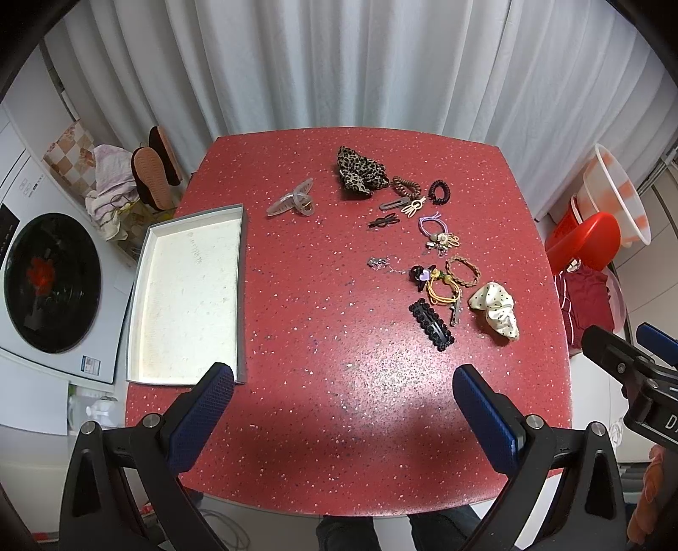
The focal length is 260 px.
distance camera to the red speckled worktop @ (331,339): 0.35 meters
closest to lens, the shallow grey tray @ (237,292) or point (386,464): point (386,464)
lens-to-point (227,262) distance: 0.39 meters
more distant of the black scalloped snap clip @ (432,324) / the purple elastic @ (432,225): the purple elastic
